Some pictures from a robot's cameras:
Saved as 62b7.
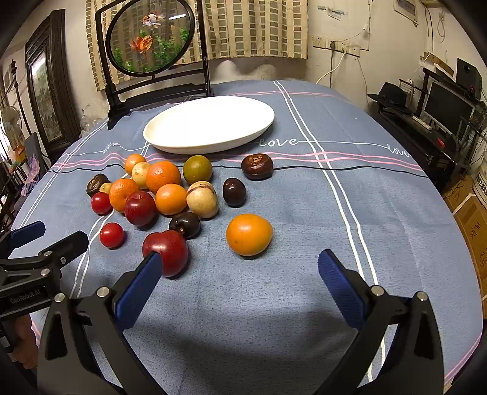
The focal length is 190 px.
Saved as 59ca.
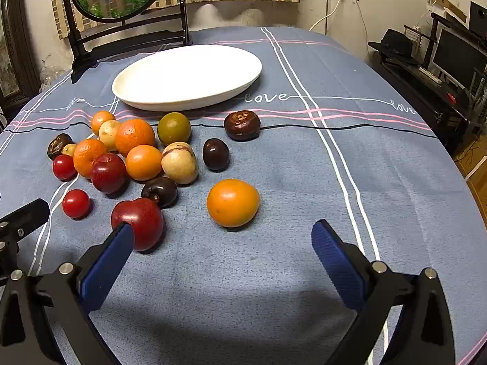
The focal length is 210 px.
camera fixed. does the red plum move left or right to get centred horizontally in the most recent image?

Right.

